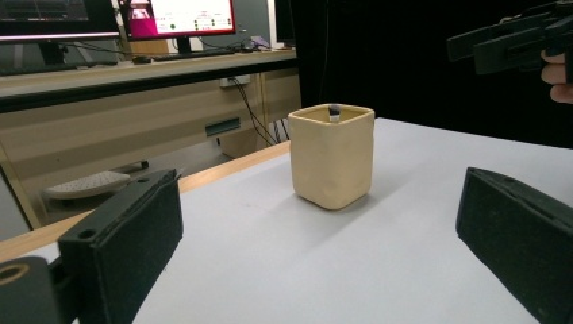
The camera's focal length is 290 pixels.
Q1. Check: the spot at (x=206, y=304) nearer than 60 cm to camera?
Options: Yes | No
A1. Yes

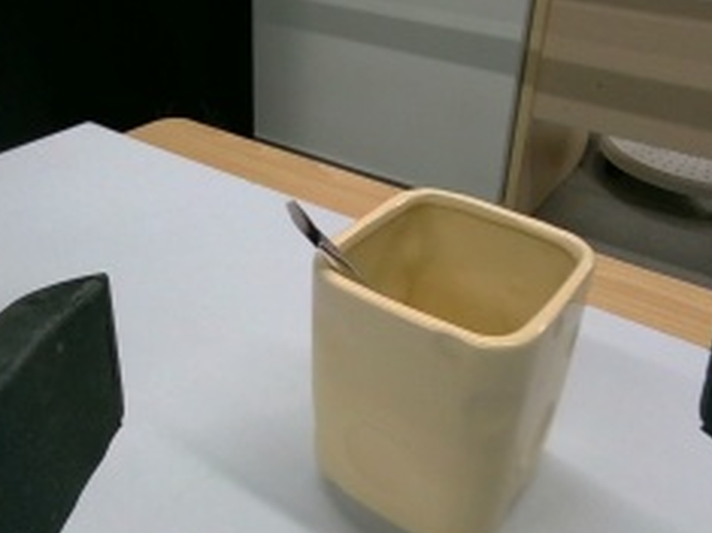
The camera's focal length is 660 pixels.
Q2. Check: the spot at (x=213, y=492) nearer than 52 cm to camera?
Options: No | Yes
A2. Yes

